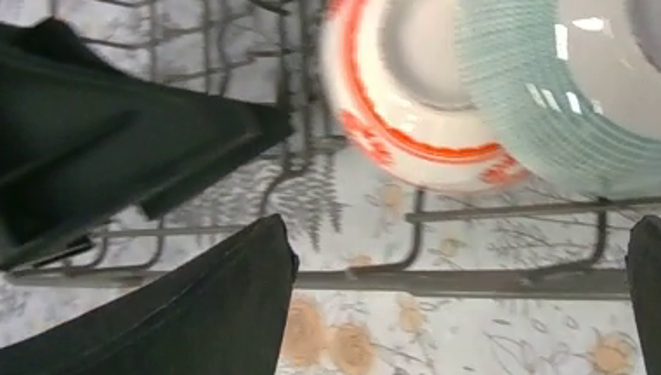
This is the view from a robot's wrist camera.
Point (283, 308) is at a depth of 5.8 in.
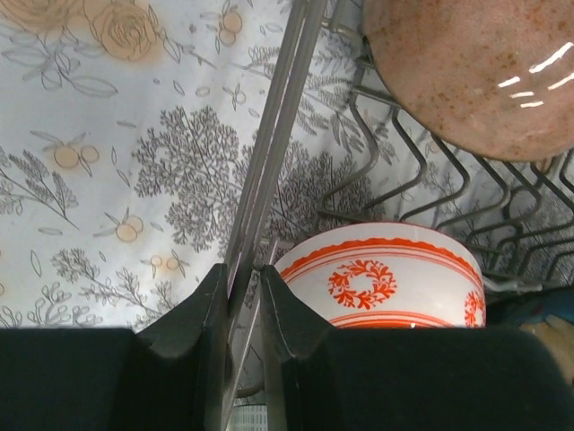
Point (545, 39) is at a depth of 5.6 in.
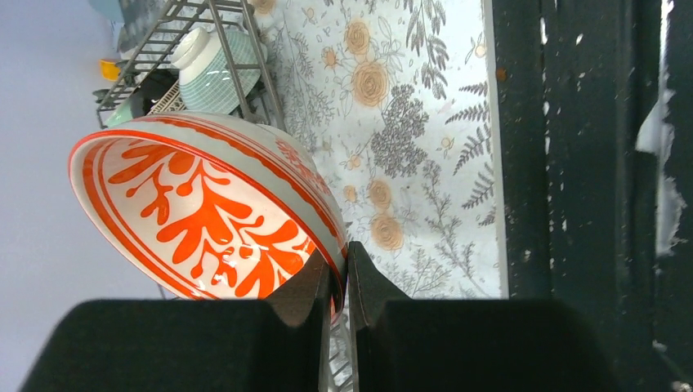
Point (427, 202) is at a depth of 12.6 in.
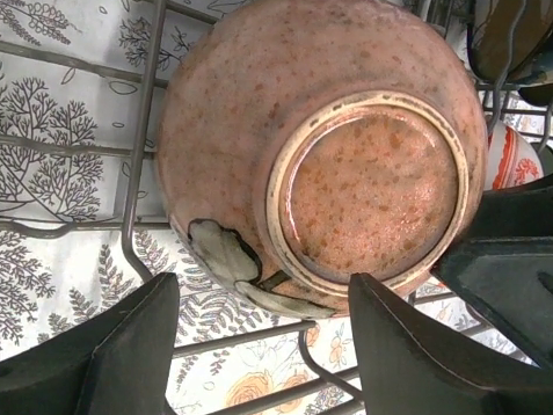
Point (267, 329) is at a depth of 11.1 in.
